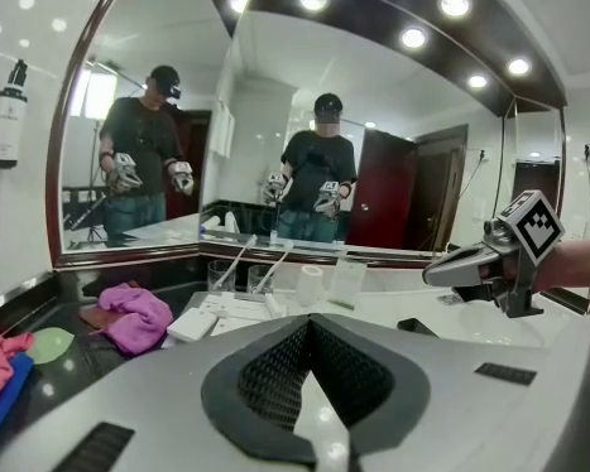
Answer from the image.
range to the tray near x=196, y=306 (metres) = 0.404
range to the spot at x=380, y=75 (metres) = 1.135
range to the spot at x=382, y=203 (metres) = 2.009
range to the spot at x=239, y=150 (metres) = 1.732
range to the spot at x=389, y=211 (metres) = 2.046
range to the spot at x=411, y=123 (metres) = 1.689
